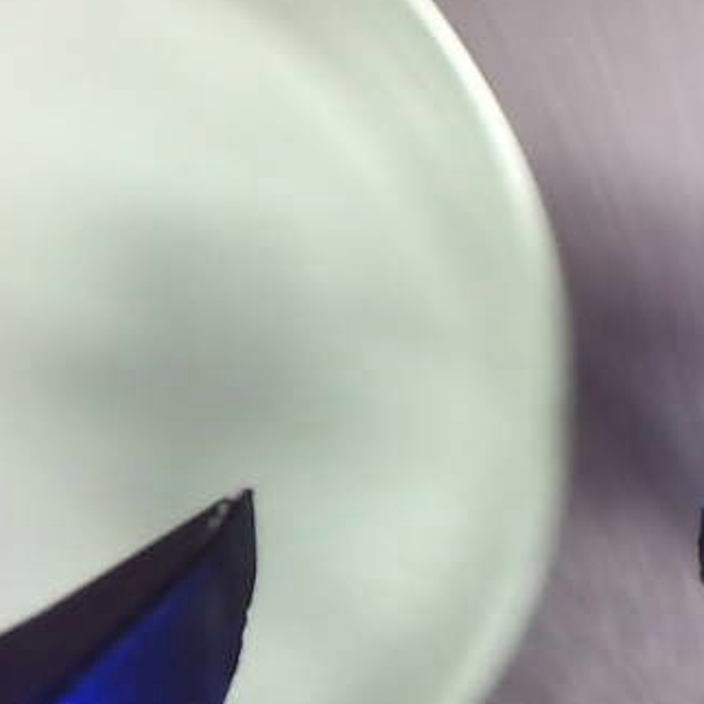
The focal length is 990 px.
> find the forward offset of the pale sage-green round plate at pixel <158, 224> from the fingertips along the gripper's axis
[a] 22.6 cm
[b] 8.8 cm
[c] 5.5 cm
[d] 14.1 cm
b
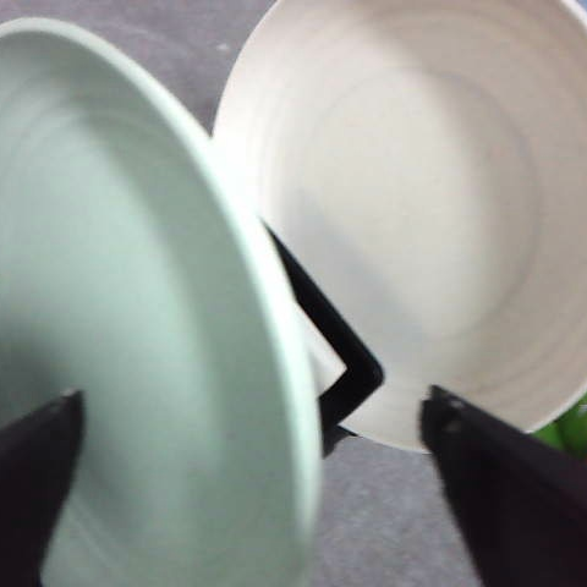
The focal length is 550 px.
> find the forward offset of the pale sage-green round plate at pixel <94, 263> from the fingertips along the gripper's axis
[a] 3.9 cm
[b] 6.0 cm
b
